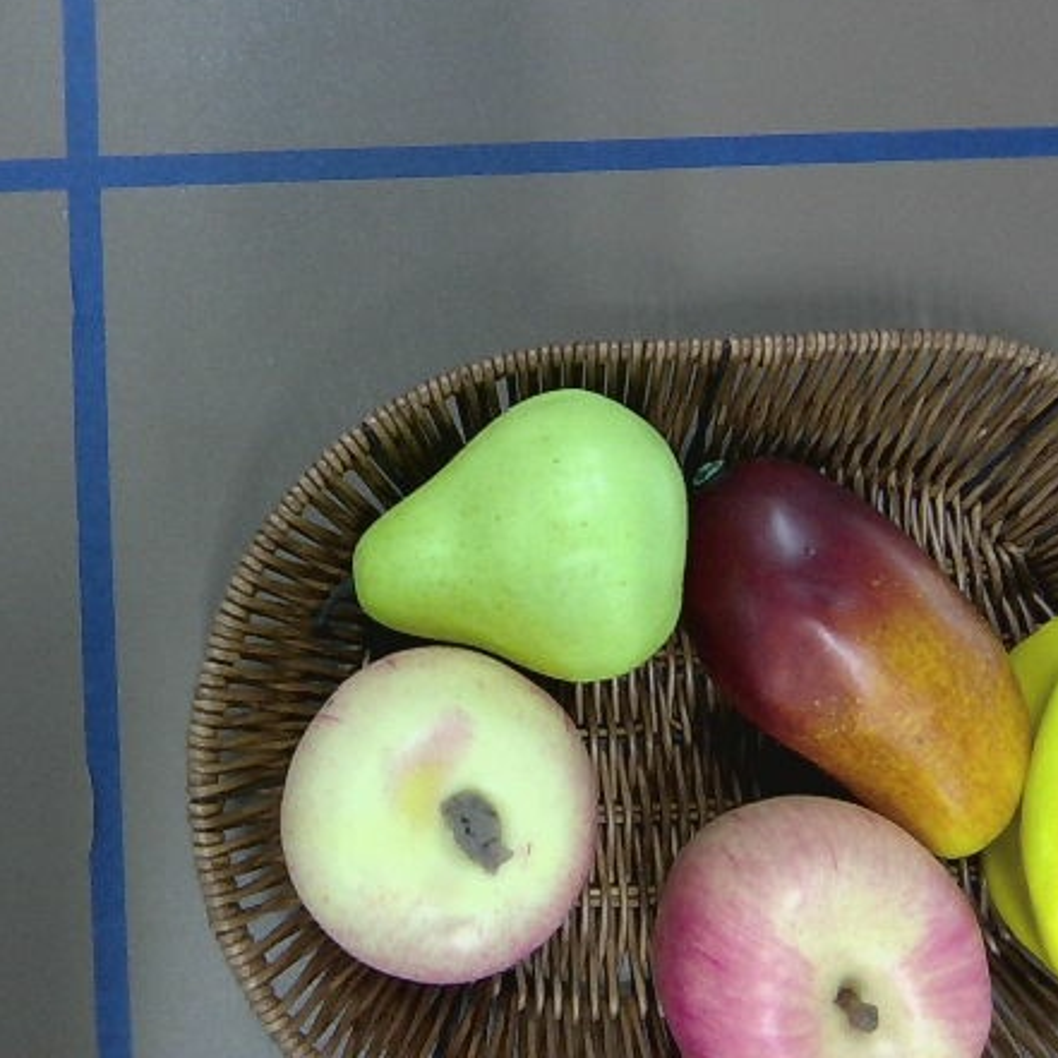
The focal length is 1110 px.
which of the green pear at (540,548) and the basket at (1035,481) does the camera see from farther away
the basket
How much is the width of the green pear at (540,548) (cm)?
~7.1 cm
